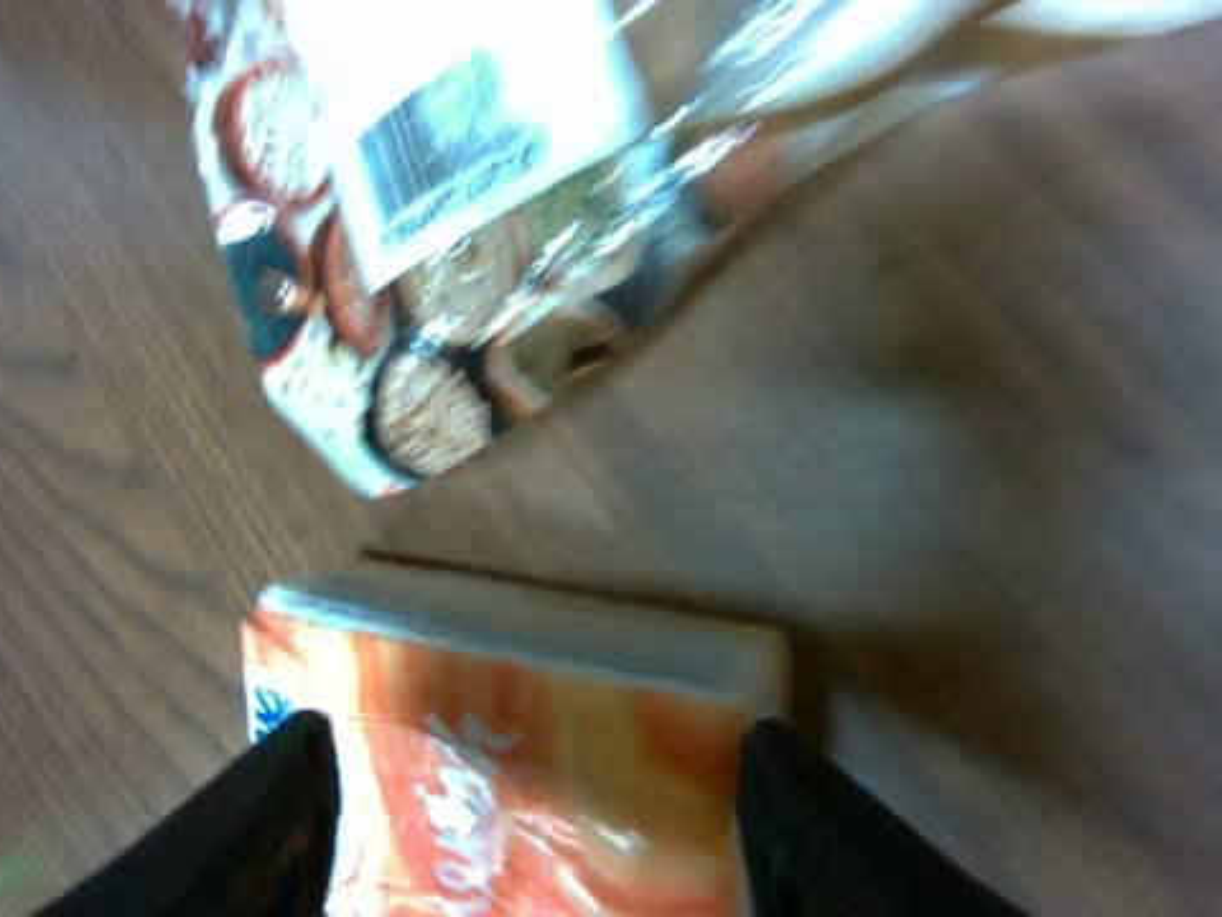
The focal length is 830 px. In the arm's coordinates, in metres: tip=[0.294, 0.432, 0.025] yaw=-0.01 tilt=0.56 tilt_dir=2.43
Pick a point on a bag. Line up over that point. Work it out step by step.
Bag: pixel (477, 154)
Spot straight below the gripper: (565, 739)
Error right in the picture ≈ -0.009 m
Error up in the picture ≈ 0.068 m
Picture right, in the arm's axes = (cos(yaw), sin(yaw)) = (cos(-0.01), sin(-0.01)) = (1.000, -0.010)
Picture up, in the arm's axes = (-sin(yaw), cos(yaw)) = (0.010, 1.000)
Move = error right * picture right + error up * picture up = -0.009 * (1.000, -0.010) + 0.068 * (0.010, 1.000) = (-0.008, 0.068) m
Target = tip + move = (0.294, 0.432) + (-0.008, 0.068) = (0.286, 0.500) m
Length of the move = sqrt((-0.008)^2 + 0.068^2) = 0.068 m
Already lined up (within 0.02 m)? 0.068 >= 0.02, so no
